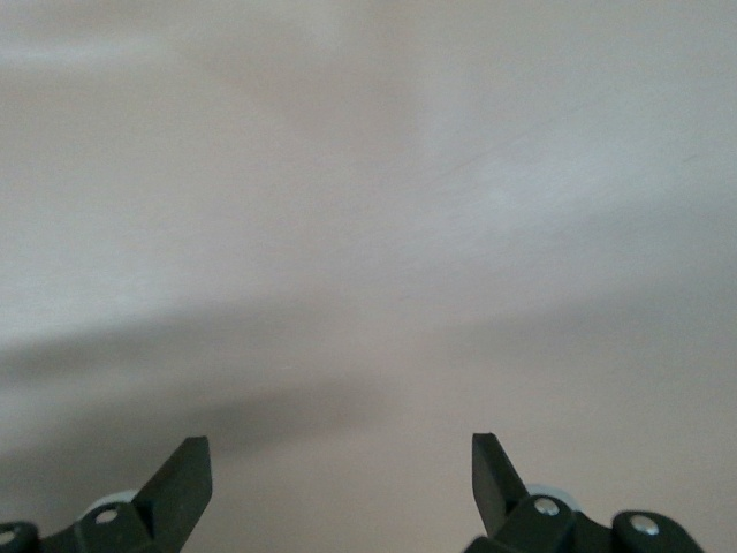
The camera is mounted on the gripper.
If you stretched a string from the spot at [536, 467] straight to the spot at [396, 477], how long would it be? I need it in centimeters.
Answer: I'd say 11.3 cm.
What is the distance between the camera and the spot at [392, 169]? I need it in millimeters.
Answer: 339 mm, roughly.
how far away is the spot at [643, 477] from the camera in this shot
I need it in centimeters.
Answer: Estimated at 36.1 cm.
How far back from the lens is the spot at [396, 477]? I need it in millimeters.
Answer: Roughly 355 mm.
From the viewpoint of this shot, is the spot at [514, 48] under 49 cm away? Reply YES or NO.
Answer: YES
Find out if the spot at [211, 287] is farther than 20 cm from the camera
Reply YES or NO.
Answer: YES
